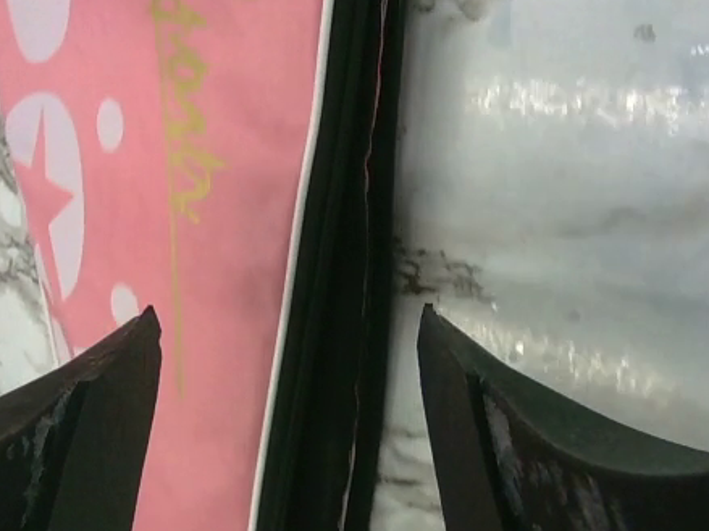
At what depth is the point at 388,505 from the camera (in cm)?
23.2

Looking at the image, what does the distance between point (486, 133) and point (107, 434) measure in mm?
129

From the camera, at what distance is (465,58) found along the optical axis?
0.18 meters

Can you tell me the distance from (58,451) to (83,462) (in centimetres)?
1.0

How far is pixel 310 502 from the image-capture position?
8.34 inches

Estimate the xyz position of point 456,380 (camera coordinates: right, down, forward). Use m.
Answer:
(0.018, 0.020, 0.114)

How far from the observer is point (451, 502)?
4.73 inches

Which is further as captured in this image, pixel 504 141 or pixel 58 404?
pixel 504 141

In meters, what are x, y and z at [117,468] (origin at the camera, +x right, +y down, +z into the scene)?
(-0.044, 0.037, 0.114)

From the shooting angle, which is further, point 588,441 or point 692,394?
point 692,394

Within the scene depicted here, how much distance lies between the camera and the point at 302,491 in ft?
0.69

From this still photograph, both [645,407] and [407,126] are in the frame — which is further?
[407,126]

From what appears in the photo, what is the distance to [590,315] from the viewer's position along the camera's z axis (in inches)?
6.93

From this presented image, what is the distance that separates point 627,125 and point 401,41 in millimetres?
69

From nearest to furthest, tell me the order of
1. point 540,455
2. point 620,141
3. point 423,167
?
point 540,455
point 620,141
point 423,167

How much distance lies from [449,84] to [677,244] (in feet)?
0.25

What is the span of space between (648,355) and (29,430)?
0.15m

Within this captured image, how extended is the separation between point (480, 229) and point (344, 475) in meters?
0.10

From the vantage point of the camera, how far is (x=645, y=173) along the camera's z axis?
0.16m

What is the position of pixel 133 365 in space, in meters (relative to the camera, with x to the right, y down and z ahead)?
(-0.044, 0.020, 0.125)

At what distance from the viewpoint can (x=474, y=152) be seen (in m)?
0.19

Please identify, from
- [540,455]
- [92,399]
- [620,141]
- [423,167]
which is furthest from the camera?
[423,167]

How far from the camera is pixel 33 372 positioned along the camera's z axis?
0.38m
